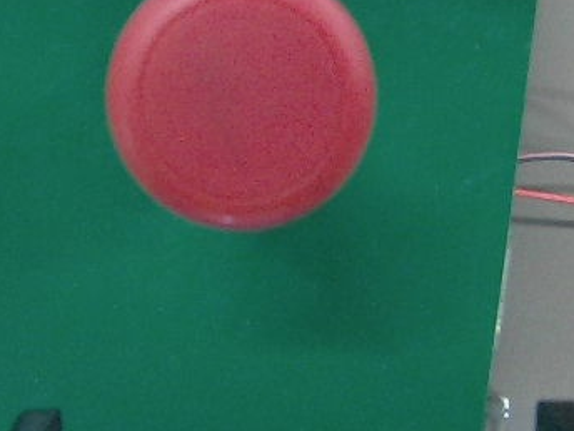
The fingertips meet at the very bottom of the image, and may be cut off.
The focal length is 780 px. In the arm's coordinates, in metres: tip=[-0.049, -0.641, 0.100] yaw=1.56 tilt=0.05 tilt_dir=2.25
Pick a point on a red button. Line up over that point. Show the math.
Red button: pixel (242, 70)
Where the gripper would land: (281, 371)
Error right in the image: about -0.009 m
Error up in the image: about 0.072 m
Image right, in the arm's axes = (cos(yaw), sin(yaw)) = (cos(1.56), sin(1.56)) = (0.011, 1.000)
Image up, in the arm's axes = (-sin(yaw), cos(yaw)) = (-1.000, 0.011)
Move = error right * image right + error up * image up = -0.009 * (0.011, 1.000) + 0.072 * (-1.000, 0.011) = (-0.072, -0.008) m
New position = tip + move = (-0.049, -0.641) + (-0.072, -0.008) = (-0.121, -0.649) m
Distance to move = sqrt((-0.072)^2 + (-0.008)^2) = 0.072 m
Lined up before the move (within 0.02 m)? 0.072 >= 0.02, so no
